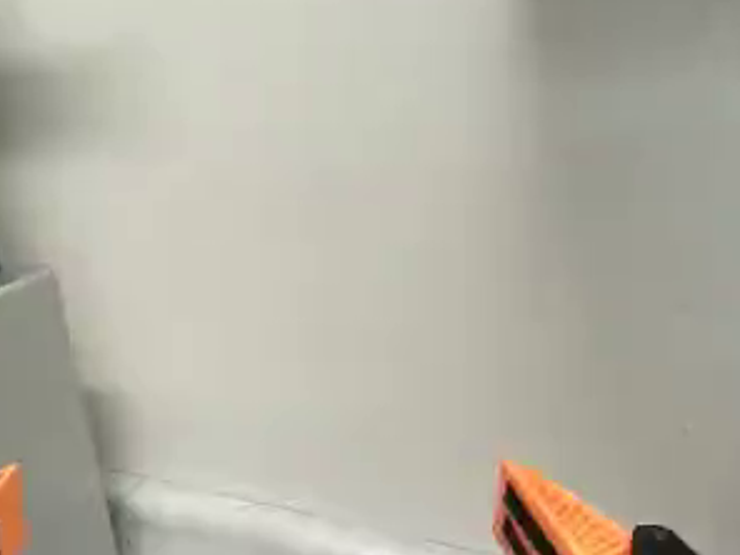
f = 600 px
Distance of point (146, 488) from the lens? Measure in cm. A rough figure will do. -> 50 centimetres.
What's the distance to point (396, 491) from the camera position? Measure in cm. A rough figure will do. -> 45 centimetres.
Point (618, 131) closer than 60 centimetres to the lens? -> Yes.
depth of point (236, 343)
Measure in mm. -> 450 millimetres.
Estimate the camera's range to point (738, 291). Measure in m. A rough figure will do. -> 0.36 metres.
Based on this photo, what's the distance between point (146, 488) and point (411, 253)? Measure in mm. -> 325 millimetres.
